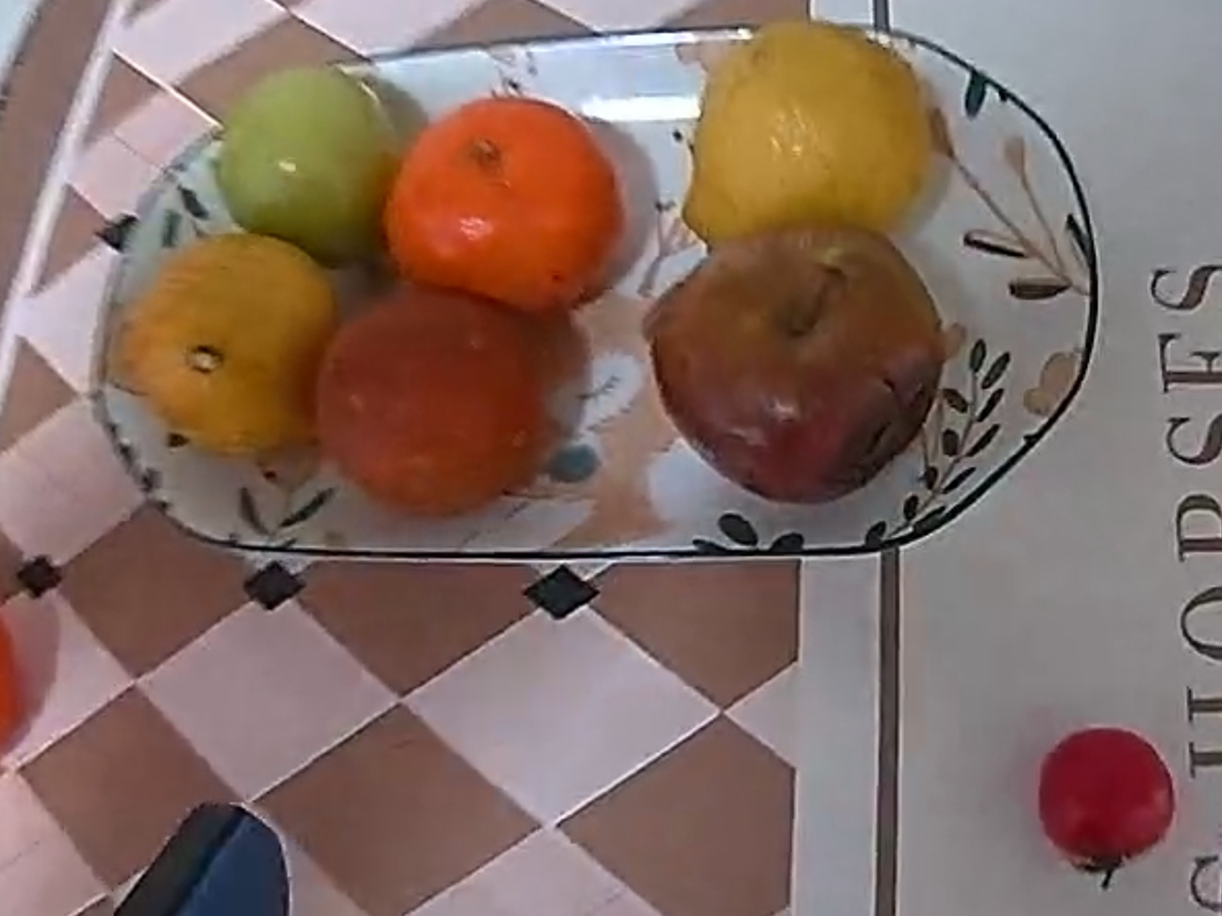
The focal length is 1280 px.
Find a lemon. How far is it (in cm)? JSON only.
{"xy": [811, 114], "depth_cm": 30.0}
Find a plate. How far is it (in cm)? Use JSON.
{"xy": [993, 236], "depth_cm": 33.9}
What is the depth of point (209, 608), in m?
0.338
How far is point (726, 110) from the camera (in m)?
0.304
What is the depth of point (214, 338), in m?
0.296
